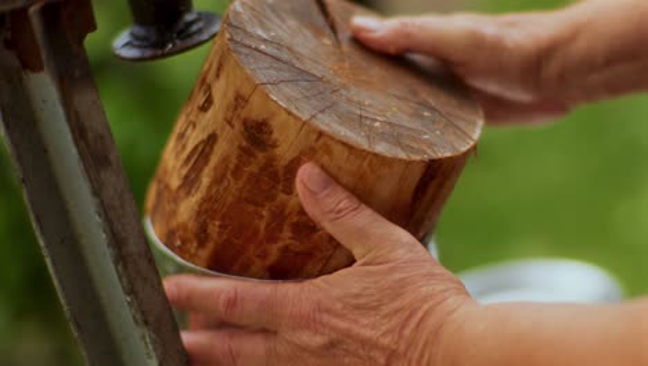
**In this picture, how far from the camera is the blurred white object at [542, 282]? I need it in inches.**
58.3

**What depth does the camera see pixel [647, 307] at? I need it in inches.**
29.2

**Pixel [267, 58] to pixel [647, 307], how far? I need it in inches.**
10.1

